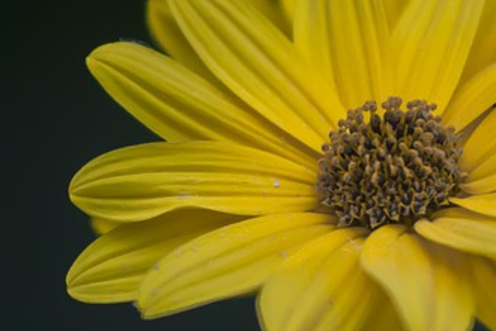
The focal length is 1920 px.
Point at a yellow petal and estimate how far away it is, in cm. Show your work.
Pixel: (190, 181)
Edge pixels: (69, 187), (313, 181)
Apparent size = sqrt((313 - 69)^2 + (187 - 181)^2) = 244 px
Physical size: about 2.3 cm
Distance from the camera = focal length * physical size / apparent size = 1920 * 2.3 / 244 = 18.1 cm
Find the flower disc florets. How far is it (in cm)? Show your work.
Pixel: (390, 164)
Edge pixels: (320, 191), (459, 137)
Apparent size = sqrt((459 - 320)^2 + (191 - 137)^2) = 149 px
Physical size: about 1.4 cm
Distance from the camera = focal length * physical size / apparent size = 1920 * 1.4 / 149 = 18.0 cm
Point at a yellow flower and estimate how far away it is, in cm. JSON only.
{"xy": [411, 148], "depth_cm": 18.8}
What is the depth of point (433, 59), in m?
0.189
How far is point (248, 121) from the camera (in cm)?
18.8
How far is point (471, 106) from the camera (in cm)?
18.7
